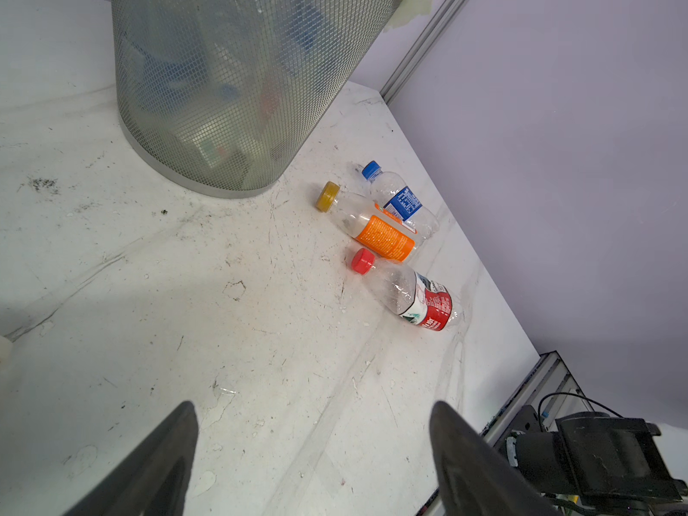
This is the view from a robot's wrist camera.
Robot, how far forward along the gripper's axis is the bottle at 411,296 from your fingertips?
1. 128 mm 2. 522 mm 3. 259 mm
3.
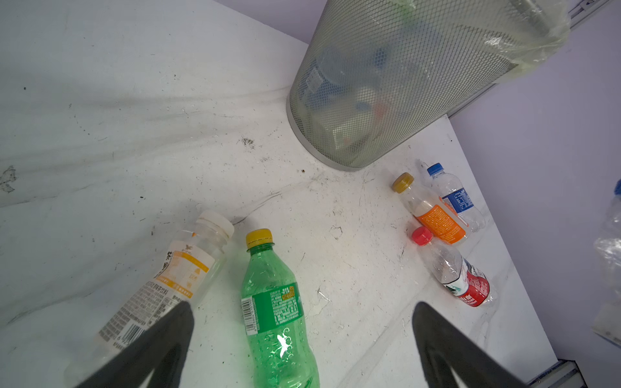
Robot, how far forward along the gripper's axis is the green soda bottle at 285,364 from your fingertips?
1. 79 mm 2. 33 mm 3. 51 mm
3.
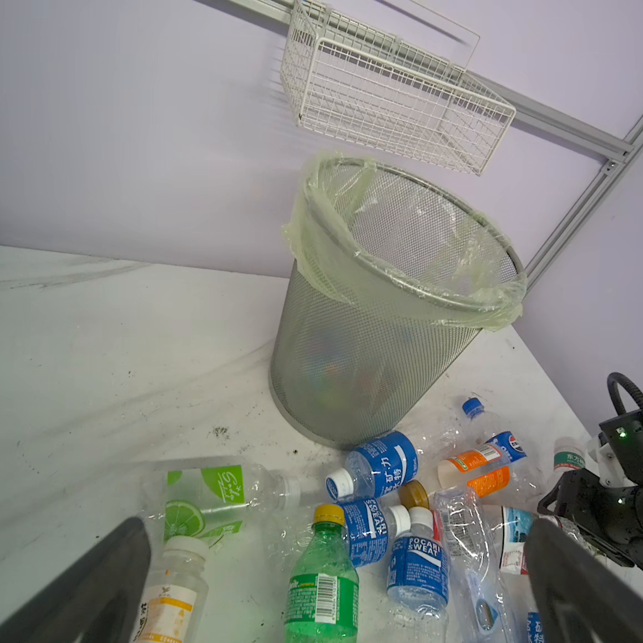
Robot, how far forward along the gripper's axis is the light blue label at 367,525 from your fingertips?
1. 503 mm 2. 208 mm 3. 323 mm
2.
